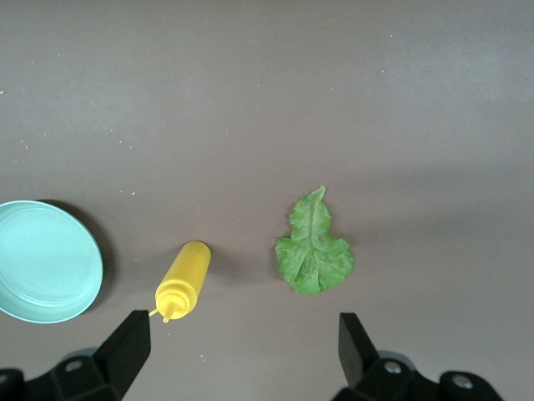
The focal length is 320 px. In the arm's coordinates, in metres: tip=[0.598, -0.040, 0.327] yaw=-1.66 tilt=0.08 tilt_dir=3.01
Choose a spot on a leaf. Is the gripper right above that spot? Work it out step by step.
Leaf: at (315, 261)
Going straight down, the gripper lands at: (260, 199)
Gap right in the picture: about 0.084 m
Gap up in the picture: about -0.096 m
Picture right, in the arm's axes = (cos(yaw), sin(yaw)) = (cos(-1.66), sin(-1.66)) = (-0.089, -0.996)
Picture up, in the arm's axes = (-sin(yaw), cos(yaw)) = (0.996, -0.089)
Move = gap right * picture right + gap up * picture up = 0.084 * (-0.089, -0.996) + (-0.096) * (0.996, -0.089) = (-0.103, -0.075) m
Goal = tip + move = (0.598, -0.040) + (-0.103, -0.075) = (0.495, -0.115) m
Length of the move = sqrt((-0.103)^2 + (-0.075)^2) = 0.127 m
Lined up (within 0.02 m)? 0.127 >= 0.02, so no
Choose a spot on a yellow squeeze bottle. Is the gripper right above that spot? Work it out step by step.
Yellow squeeze bottle: at (178, 290)
Going straight down, the gripper lands at: (260, 199)
Gap right in the picture: about -0.089 m
Gap up in the picture: about -0.075 m
Picture right, in the arm's axes = (cos(yaw), sin(yaw)) = (cos(-1.66), sin(-1.66)) = (-0.089, -0.996)
Picture up, in the arm's axes = (-sin(yaw), cos(yaw)) = (0.996, -0.089)
Move = gap right * picture right + gap up * picture up = -0.089 * (-0.089, -0.996) + (-0.075) * (0.996, -0.089) = (-0.067, 0.095) m
Goal = tip + move = (0.598, -0.040) + (-0.067, 0.095) = (0.531, 0.055) m
Length of the move = sqrt((-0.067)^2 + 0.095^2) = 0.116 m
Lined up (within 0.02 m)? 0.116 >= 0.02, so no
